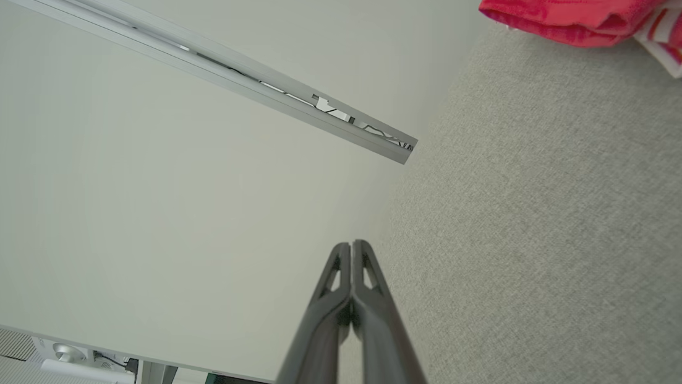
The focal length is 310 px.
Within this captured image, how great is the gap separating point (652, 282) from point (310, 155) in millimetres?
619

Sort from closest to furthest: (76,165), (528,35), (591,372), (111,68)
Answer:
1. (591,372)
2. (528,35)
3. (111,68)
4. (76,165)

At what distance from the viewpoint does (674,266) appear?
0.346ft

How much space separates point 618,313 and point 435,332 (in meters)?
0.117

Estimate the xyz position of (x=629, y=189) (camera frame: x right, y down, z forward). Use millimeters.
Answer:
(130, -1, 130)

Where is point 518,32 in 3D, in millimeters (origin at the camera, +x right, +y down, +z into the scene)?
(157, -141, 263)

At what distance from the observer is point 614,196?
0.135 metres

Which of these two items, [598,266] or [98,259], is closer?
[598,266]

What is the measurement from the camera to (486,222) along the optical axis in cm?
20.6

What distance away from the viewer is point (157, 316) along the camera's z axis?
909 mm

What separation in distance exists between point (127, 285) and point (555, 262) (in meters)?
1.020

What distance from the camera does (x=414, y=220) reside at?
0.309 metres

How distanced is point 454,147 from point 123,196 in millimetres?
754

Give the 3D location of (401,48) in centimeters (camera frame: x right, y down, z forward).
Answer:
(11.9, -27.8, 59.0)

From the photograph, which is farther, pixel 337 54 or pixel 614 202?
pixel 337 54

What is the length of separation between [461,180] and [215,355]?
42.31 inches

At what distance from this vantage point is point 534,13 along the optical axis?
0.183 meters

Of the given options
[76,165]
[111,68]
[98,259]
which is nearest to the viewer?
[111,68]

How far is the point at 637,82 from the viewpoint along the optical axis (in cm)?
14.3

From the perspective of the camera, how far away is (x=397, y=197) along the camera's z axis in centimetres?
38.2

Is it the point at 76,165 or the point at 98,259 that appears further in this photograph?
the point at 98,259

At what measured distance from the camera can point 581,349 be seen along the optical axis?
0.409 ft

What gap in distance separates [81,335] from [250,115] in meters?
0.929
